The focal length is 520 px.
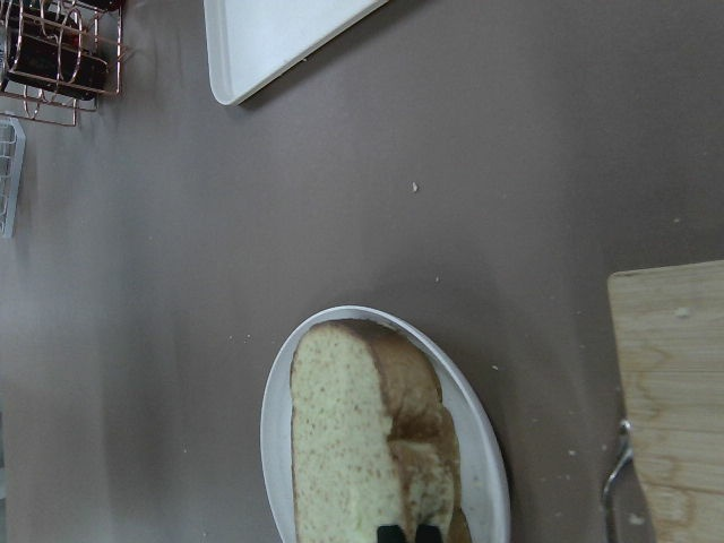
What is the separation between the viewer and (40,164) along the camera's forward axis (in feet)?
3.043

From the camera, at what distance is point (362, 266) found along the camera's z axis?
34.6 cm

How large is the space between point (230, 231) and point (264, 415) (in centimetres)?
16.7

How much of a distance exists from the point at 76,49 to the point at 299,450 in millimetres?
626

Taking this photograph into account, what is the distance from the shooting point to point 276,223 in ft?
1.360

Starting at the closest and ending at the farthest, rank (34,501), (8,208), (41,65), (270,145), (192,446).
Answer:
(270,145)
(192,446)
(41,65)
(34,501)
(8,208)

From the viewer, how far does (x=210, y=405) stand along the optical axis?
1.618 ft

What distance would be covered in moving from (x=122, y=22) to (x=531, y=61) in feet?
1.889

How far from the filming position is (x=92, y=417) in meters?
0.732

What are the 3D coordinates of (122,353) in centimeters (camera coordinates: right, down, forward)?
(-30.0, 10.4, 65.1)

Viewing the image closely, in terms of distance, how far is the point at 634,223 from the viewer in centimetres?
22.7

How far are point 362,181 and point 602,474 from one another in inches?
8.50

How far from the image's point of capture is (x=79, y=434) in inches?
30.45

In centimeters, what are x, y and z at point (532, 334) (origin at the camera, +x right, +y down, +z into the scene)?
(8.4, 3.2, 26.2)

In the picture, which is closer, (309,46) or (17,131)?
(309,46)

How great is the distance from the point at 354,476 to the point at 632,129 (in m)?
0.191

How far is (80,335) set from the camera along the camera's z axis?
2.520 ft

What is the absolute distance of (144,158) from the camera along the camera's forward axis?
1.963 feet

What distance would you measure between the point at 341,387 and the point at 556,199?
0.135 m

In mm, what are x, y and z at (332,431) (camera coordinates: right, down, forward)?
(-14, 73, 235)

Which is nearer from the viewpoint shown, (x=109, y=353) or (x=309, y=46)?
(x=309, y=46)

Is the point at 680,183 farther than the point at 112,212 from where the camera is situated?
No

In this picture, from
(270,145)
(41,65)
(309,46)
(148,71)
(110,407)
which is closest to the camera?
(309,46)
